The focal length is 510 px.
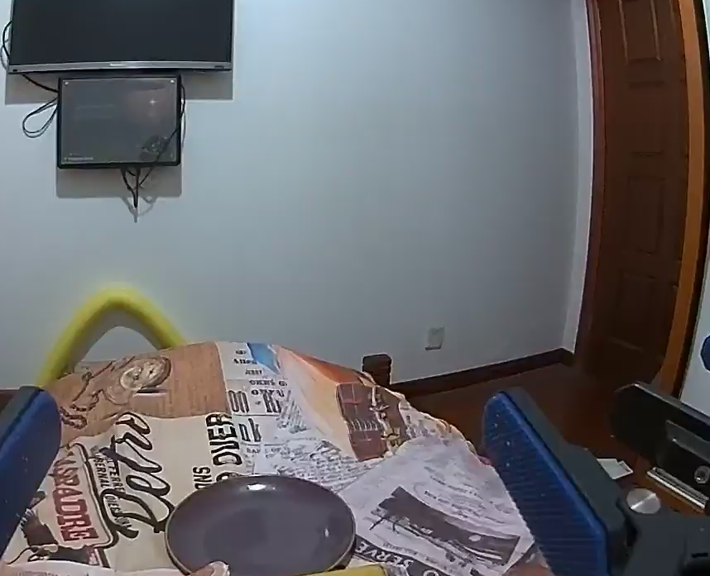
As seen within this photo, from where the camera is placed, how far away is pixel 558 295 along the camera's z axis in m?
2.433

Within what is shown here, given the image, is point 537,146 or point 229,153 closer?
point 229,153

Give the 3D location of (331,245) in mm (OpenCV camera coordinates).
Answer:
(-84, -151, 1827)

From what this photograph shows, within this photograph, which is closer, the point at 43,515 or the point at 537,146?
the point at 43,515

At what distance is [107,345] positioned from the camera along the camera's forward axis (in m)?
1.545

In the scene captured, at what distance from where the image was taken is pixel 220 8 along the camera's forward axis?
140.5 centimetres

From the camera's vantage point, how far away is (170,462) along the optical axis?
24.36 inches

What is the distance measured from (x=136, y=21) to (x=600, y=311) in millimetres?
2296

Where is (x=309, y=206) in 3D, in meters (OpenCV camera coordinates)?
(-0.158, -0.285, 1.756)

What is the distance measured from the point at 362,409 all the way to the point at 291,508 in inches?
13.00

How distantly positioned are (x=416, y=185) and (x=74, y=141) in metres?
1.237

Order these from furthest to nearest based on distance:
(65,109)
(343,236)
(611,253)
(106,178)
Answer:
(611,253) → (343,236) → (106,178) → (65,109)

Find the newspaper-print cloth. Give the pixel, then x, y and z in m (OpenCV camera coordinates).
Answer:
[437, 506], at (0.106, 0.264, 0.572)

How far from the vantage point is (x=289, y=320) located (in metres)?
1.825

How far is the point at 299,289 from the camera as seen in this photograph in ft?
5.947

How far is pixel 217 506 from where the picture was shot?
520 millimetres

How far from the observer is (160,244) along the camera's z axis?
1.566 metres

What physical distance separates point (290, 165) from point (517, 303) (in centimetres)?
126.2
